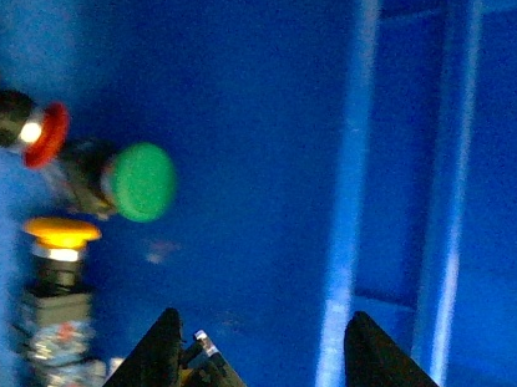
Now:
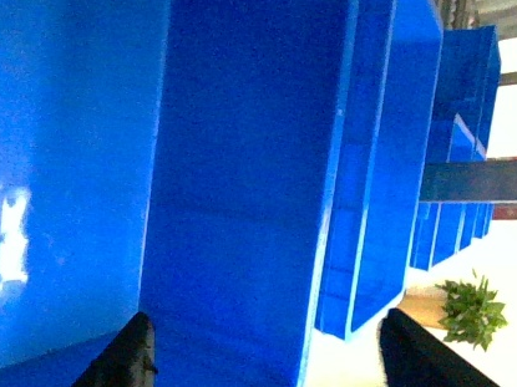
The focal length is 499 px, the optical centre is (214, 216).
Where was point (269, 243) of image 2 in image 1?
[508, 289]
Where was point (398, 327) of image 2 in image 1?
on the gripper
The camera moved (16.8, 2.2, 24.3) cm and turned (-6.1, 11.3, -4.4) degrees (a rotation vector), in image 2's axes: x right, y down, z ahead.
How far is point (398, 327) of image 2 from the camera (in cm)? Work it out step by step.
Match in image 1: it moves with the camera, so can't triangulate
Depth by eye ≈ 9.2 cm
